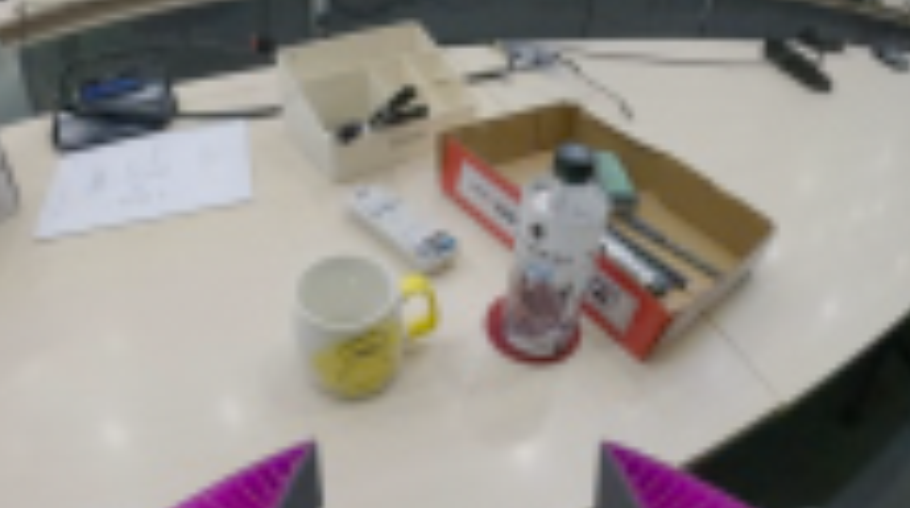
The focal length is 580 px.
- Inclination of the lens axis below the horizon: 41°
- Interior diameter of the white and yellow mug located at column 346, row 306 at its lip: 3 inches
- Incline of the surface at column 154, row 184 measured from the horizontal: 0°
